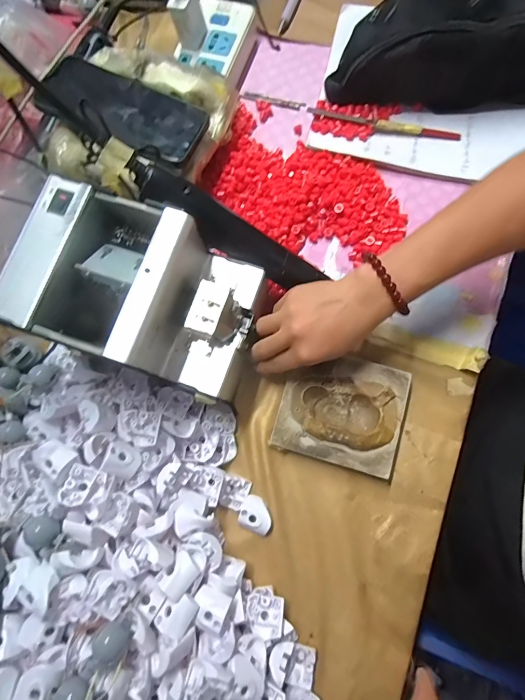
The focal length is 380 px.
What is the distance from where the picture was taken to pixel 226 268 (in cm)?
34.7

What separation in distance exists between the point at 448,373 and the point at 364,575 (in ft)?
0.706

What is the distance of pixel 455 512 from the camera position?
0.428 metres

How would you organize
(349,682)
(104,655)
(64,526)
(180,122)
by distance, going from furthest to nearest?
(180,122) → (349,682) → (64,526) → (104,655)

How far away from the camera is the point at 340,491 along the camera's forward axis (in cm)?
37.3

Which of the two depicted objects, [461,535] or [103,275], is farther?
[461,535]

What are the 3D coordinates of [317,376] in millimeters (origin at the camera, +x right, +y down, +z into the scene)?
(55, 27, 374)

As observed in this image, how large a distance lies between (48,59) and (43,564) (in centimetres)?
55.8

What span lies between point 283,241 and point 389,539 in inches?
12.79

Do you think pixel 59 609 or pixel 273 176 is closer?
pixel 59 609

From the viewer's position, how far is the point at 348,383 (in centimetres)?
36.5

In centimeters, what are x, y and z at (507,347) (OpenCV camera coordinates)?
(72.2, -0.8, 110.9)

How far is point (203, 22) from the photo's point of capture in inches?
18.60

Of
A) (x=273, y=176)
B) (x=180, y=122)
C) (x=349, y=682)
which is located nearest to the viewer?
(x=349, y=682)

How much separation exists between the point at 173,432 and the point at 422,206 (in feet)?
1.216

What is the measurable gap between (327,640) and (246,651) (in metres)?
0.084

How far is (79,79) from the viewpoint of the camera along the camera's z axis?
15.80 inches

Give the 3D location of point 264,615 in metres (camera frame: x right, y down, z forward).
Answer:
(0.002, 0.237, 0.335)

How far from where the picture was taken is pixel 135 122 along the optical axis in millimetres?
393

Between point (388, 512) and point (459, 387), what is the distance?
0.145 m

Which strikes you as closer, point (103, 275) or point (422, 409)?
point (103, 275)

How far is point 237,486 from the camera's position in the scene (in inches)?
14.53

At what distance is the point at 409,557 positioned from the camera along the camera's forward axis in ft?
1.183
